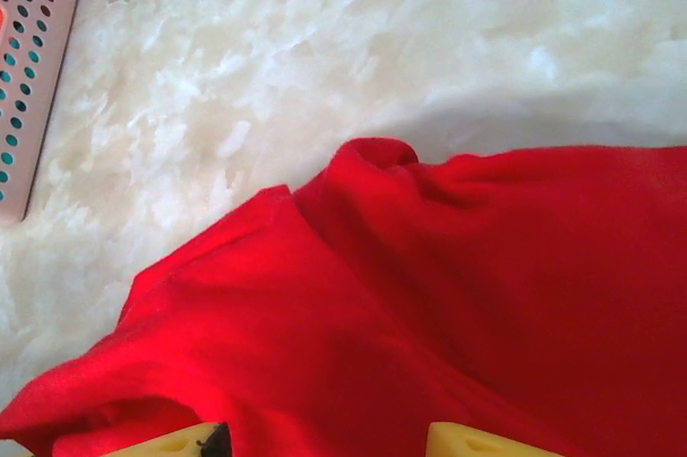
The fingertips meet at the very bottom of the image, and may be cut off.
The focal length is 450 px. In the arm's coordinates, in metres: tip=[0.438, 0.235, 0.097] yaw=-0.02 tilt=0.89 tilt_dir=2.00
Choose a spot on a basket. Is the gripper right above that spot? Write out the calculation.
Basket: at (6, 110)
Where the gripper would land: (435, 436)
Gap right in the image ≈ -0.286 m
Gap up in the image ≈ 0.224 m
Image right, in the arm's axes = (cos(yaw), sin(yaw)) = (cos(-0.02), sin(-0.02)) = (1.000, -0.020)
Image up, in the arm's axes = (-sin(yaw), cos(yaw)) = (0.020, 1.000)
Move = gap right × image right + gap up × image up = -0.286 × (1.000, -0.020) + 0.224 × (0.020, 1.000) = (-0.282, 0.230) m
New position = tip + move = (0.438, 0.235) + (-0.282, 0.230) = (0.156, 0.465) m
Distance to move = √((-0.282)² + 0.230²) = 0.364 m
Lined up (within 0.02 m)? 0.364 ≥ 0.02, so no
